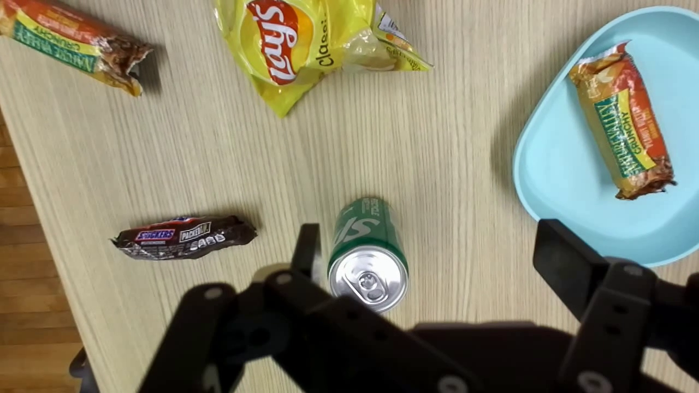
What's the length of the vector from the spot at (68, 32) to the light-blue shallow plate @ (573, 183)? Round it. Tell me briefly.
Roughly 43 centimeters in a straight line.
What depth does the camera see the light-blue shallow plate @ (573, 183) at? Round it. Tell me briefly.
It's about 35 centimeters away.
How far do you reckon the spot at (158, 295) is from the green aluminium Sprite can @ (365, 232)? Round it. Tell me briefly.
Around 25 centimeters.
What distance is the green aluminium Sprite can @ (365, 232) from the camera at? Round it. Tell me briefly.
28 centimeters or so.
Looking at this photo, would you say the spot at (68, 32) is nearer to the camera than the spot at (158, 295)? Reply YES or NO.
YES
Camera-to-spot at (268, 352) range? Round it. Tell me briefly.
11 centimeters.
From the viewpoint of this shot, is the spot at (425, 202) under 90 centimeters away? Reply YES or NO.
YES
